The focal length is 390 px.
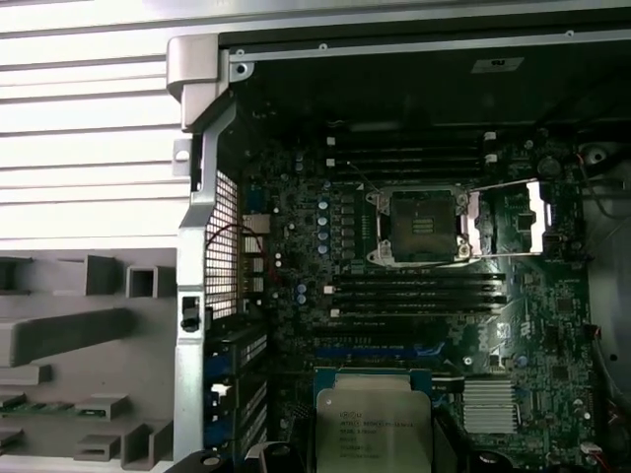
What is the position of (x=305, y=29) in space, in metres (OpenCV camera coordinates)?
(-0.006, -0.125, 0.227)

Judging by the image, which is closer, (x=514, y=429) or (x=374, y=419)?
(x=374, y=419)

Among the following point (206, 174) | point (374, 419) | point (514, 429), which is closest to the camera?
point (374, 419)

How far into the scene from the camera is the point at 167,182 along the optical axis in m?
0.391

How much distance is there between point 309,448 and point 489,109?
29.9 cm

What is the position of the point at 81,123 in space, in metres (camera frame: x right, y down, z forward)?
(-0.249, -0.127, 0.412)

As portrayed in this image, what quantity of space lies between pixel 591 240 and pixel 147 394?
437 millimetres

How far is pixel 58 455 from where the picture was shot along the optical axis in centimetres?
37.0

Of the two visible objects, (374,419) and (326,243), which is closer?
(374,419)

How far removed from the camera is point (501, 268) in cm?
34.8

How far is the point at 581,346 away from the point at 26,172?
572 millimetres

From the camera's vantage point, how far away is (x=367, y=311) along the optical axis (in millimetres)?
352

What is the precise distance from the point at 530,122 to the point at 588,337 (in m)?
0.196

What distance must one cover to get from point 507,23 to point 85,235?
40.5 cm

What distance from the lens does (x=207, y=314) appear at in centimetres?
22.5

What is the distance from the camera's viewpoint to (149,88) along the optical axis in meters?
0.408

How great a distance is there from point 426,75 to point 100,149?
33.4cm

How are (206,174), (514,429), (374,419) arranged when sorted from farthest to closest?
(514,429), (206,174), (374,419)

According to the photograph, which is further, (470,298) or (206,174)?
(470,298)

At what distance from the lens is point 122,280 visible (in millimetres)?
387

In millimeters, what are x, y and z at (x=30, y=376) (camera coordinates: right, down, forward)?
(-277, 131, 375)

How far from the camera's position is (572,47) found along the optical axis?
0.220 m

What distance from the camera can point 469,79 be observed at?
261mm
